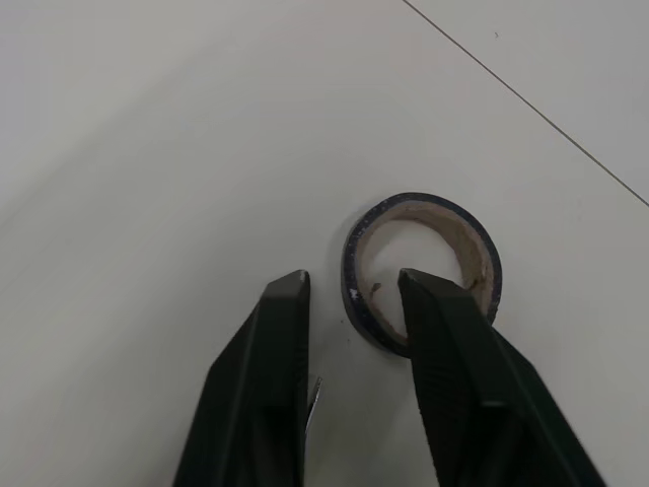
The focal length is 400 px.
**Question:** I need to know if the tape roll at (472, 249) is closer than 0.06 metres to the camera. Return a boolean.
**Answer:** false

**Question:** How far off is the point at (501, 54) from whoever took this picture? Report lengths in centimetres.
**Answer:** ~15 centimetres

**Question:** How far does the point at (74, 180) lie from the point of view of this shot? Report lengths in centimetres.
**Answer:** ~11 centimetres

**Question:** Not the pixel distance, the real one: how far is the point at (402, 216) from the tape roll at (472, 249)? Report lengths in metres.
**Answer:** ~0.02 metres

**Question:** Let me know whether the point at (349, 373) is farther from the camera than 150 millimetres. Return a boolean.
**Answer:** false

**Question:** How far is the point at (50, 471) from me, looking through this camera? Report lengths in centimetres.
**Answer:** ~9 centimetres

